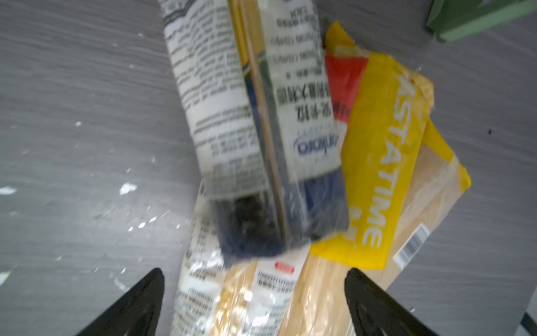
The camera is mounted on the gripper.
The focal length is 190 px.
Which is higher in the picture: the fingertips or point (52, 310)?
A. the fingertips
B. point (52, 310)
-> A
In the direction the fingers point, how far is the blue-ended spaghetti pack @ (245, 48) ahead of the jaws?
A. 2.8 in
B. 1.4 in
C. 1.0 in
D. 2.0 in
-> B
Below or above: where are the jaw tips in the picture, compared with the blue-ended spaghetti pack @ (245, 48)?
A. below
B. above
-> A
